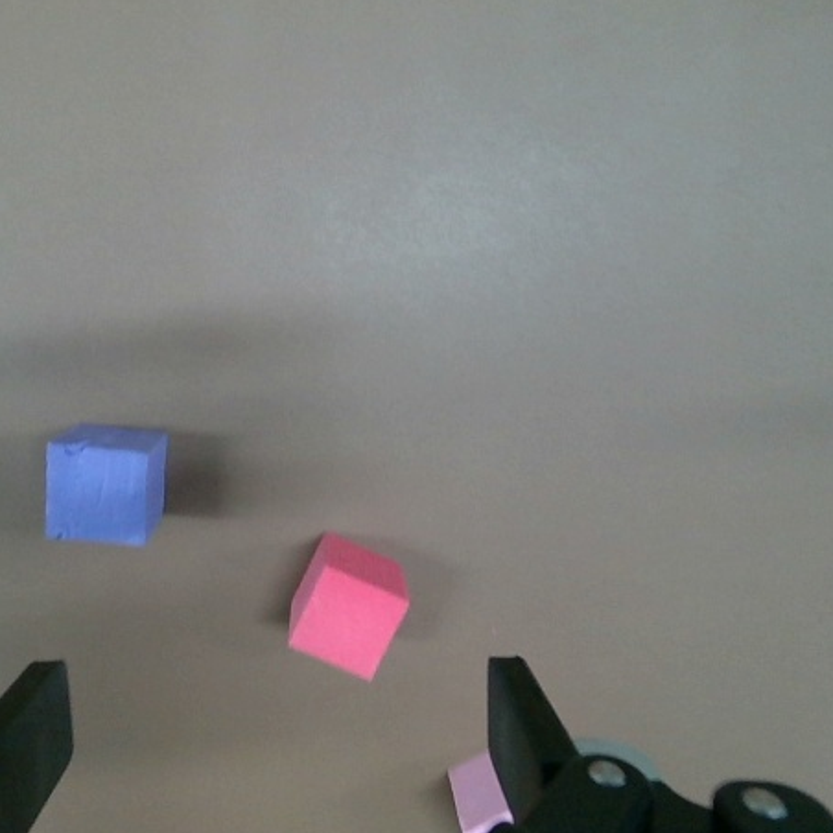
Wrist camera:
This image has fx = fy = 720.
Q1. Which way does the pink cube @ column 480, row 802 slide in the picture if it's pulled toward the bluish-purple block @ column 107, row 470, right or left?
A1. Left.

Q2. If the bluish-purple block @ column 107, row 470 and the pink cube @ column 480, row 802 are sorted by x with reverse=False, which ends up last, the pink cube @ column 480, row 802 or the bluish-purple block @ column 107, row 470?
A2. The pink cube.

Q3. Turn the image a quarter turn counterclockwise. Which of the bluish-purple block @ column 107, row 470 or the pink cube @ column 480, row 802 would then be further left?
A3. The bluish-purple block.

